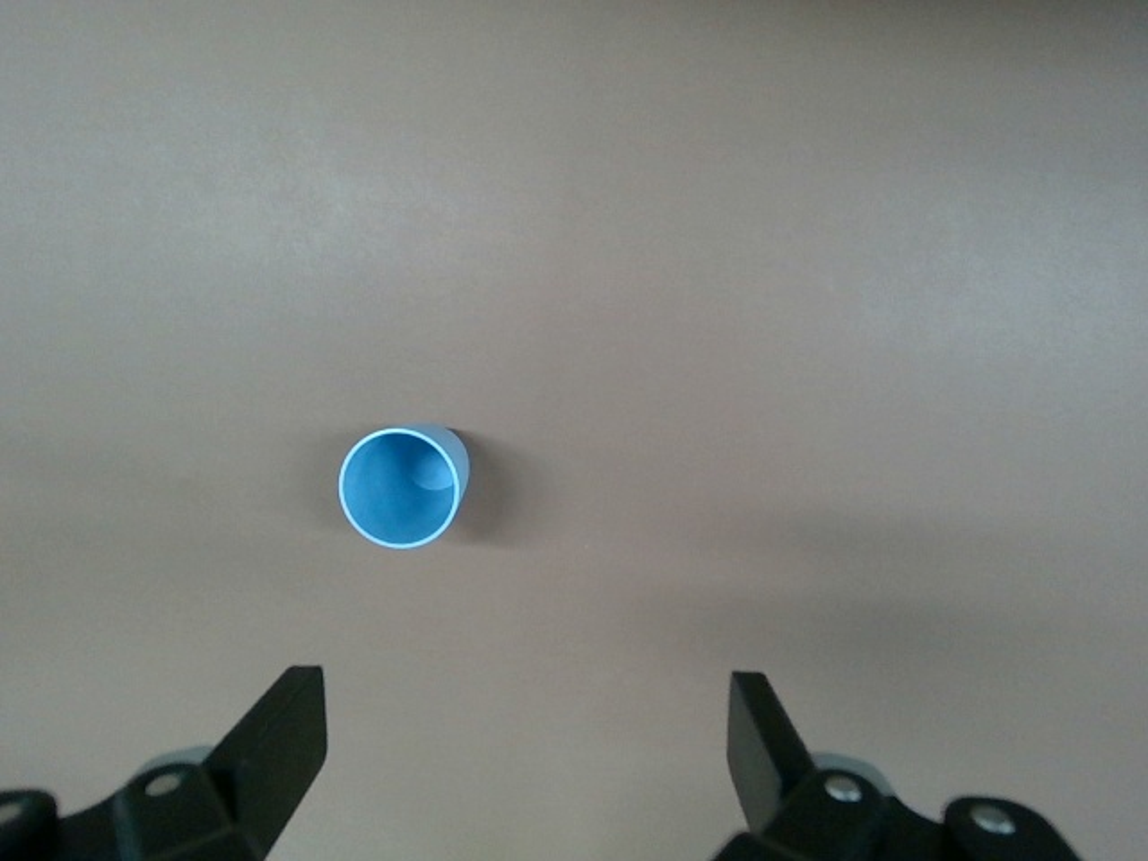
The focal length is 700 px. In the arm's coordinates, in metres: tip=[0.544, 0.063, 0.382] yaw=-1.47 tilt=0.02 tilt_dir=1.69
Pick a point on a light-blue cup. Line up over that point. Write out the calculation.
Light-blue cup: pixel (404, 476)
Going straight down, the gripper lands at: (570, 452)
Gap right in the image ≈ -0.128 m
Gap up in the image ≈ -0.014 m
Image right, in the arm's axes = (cos(yaw), sin(yaw)) = (cos(-1.47), sin(-1.47)) = (0.101, -0.995)
Image up, in the arm's axes = (-sin(yaw), cos(yaw)) = (0.995, 0.101)
Move = gap right × image right + gap up × image up = -0.128 × (0.101, -0.995) + (-0.014) × (0.995, 0.101) = (-0.027, 0.126) m
Target = tip + move = (0.544, 0.063) + (-0.027, 0.126) = (0.517, 0.189) m
Length of the move = √((-0.027)² + 0.126²) = 0.129 m
Lined up already (within 0.02 m)? 0.129 ≥ 0.02, so no
